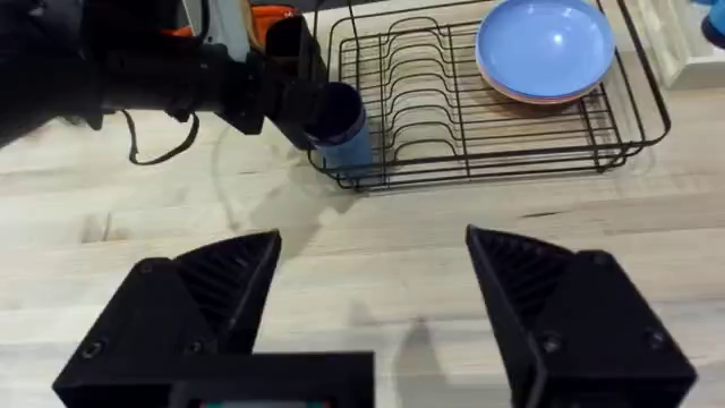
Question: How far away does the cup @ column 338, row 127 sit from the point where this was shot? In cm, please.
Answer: 46.7 cm.

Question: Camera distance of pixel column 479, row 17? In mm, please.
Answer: It's 657 mm away.

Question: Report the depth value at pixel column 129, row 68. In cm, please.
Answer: It's about 28.7 cm away.

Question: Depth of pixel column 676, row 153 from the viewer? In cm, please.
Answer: The camera is 52.0 cm from pixel column 676, row 153.

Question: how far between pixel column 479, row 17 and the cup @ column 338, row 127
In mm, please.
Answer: Around 351 mm, point to point.

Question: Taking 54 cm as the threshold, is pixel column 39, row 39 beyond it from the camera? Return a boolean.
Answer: false

